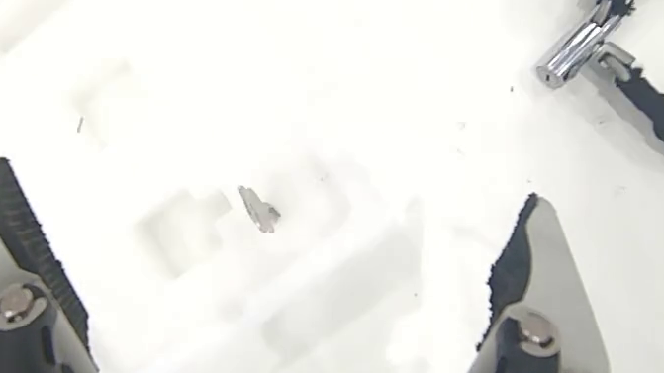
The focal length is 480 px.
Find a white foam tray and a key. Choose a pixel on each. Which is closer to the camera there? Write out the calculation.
White foam tray: at (68, 41), depth ~ 29.3 cm
Key: at (262, 208), depth ~ 25.7 cm
Depths: 25.7 < 29.3
Closer to the camera: key
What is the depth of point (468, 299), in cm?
27.1
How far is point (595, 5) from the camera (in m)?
0.268
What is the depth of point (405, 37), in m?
0.287
